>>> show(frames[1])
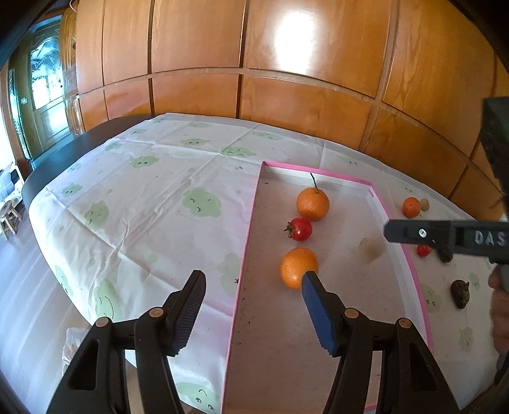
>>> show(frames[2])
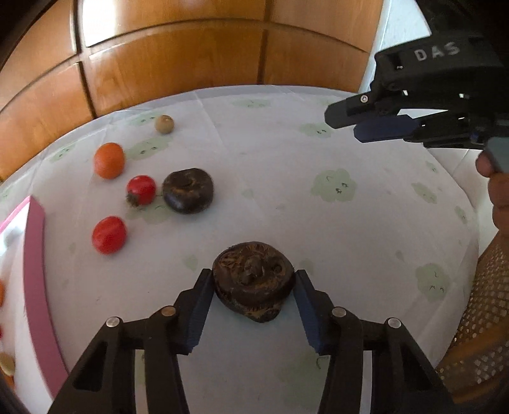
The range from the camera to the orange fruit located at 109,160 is 0.149 meters.
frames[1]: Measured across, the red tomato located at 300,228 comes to 0.028 meters.
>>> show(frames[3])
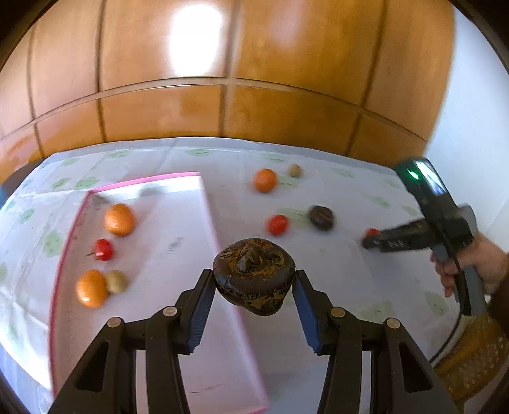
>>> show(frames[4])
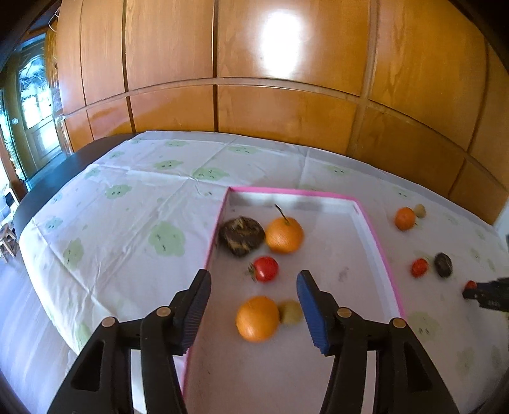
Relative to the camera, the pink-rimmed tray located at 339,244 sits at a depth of 0.223 meters.
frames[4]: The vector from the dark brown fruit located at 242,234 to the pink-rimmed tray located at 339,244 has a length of 0.121 meters.
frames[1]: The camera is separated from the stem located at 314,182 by 0.283 meters.
